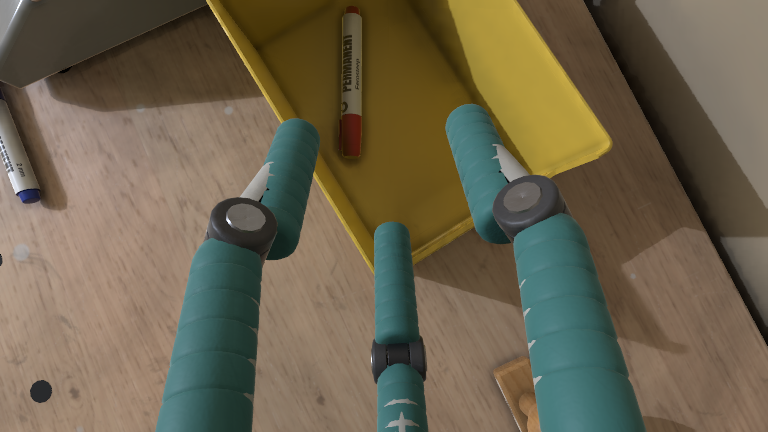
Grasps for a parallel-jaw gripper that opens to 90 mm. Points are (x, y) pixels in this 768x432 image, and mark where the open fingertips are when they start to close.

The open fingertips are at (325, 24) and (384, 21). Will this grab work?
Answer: No

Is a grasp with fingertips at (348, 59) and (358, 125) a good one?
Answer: No

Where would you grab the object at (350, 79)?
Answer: [[331, 85], [375, 85]]

